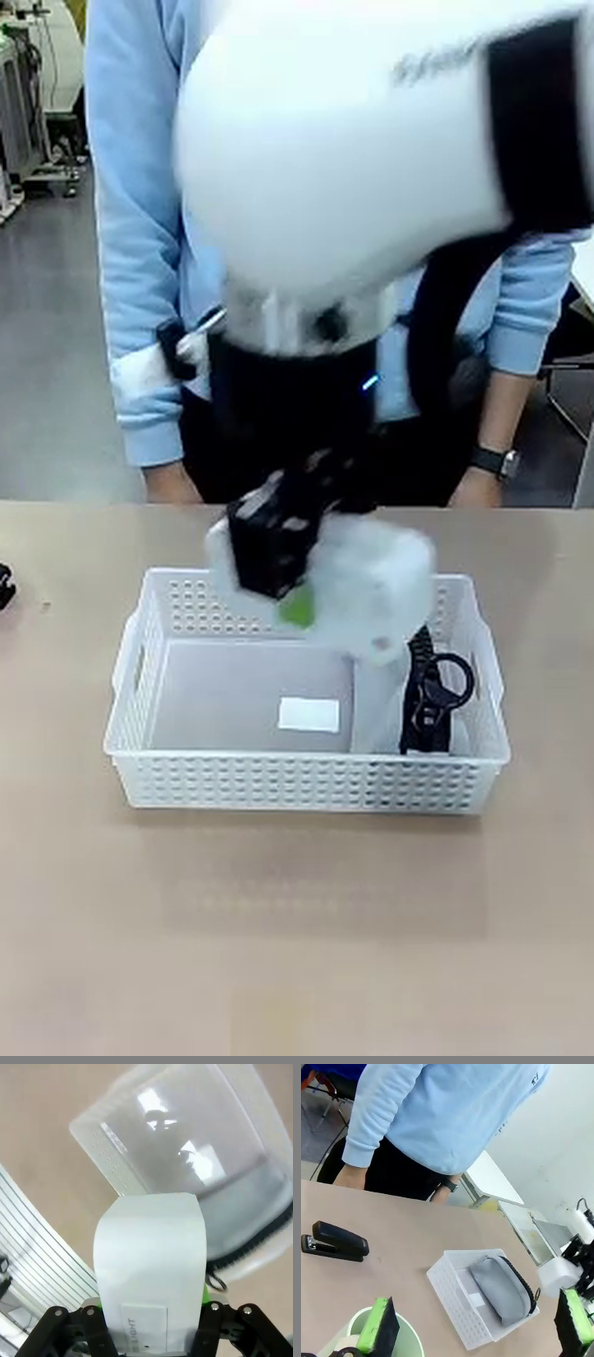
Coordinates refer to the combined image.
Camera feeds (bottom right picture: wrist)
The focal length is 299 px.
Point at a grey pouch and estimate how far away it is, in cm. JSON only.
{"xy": [499, 1289], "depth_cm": 73.8}
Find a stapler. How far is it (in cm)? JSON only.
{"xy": [335, 1242], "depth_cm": 45.5}
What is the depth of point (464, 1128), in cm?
74.7
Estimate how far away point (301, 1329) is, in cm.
35.2
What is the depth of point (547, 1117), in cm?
284.7
